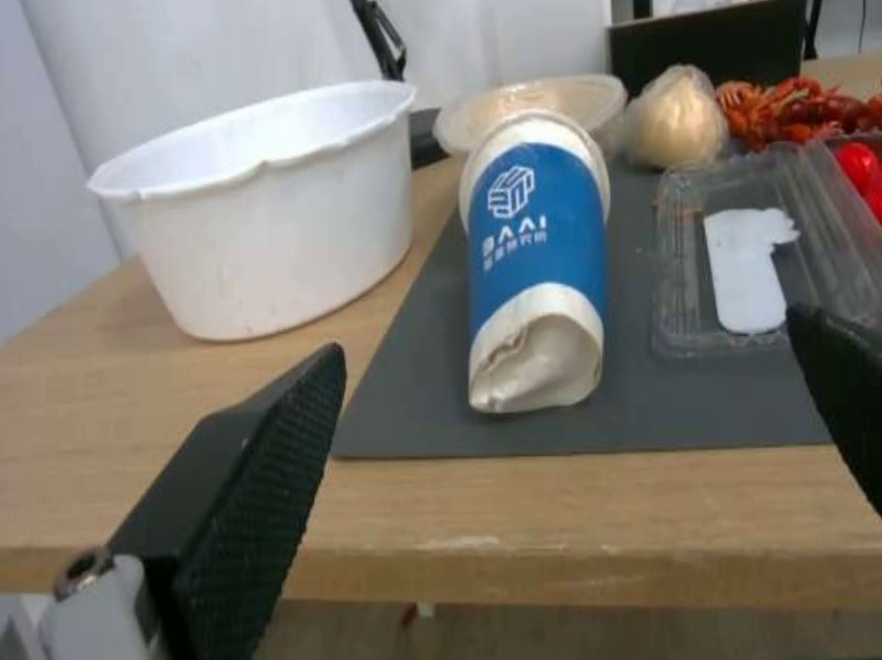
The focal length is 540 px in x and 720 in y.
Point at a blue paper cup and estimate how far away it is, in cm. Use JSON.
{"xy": [535, 182], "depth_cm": 28.0}
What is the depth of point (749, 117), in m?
0.49
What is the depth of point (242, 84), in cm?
86.6
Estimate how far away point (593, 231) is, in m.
0.28
